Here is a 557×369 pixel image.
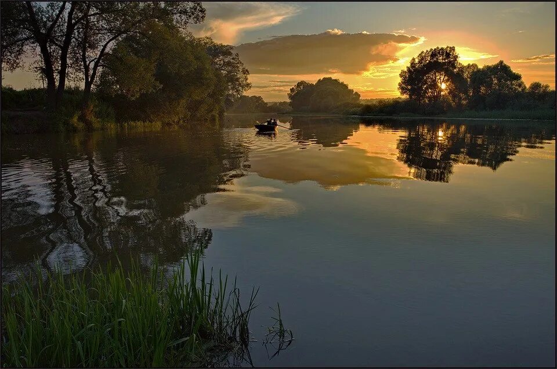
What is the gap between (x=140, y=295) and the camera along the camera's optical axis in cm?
426

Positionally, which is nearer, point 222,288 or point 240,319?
point 240,319

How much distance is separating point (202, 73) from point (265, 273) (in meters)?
45.6

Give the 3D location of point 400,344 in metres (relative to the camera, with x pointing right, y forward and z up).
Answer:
(1.31, 4.56, -1.71)

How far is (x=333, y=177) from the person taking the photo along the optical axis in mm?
14344

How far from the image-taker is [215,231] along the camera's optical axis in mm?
8391

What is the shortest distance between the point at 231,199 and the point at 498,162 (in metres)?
13.6

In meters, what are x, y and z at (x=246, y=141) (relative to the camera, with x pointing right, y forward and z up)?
(-2.10, 28.36, 2.84)

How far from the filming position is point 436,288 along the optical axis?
5.88 meters

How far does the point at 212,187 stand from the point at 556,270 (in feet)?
29.0

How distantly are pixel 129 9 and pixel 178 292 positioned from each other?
32.8 m

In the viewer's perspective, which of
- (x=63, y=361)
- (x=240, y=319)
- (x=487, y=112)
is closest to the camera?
(x=63, y=361)

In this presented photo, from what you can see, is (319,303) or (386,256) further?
(386,256)

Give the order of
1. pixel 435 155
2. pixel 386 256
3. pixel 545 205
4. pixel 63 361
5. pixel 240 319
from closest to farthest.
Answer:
1. pixel 63 361
2. pixel 240 319
3. pixel 386 256
4. pixel 545 205
5. pixel 435 155

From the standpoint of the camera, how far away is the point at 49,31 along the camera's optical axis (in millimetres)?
30047

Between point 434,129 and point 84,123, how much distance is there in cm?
3345

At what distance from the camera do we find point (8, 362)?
388 centimetres

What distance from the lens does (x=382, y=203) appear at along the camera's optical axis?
10.7m

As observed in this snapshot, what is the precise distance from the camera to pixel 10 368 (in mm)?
3812

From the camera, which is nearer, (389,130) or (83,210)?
(83,210)

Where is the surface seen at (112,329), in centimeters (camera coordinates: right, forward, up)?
(-164, 420, -143)

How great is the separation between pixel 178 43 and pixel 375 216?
3198cm

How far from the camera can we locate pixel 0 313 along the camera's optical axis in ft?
14.7
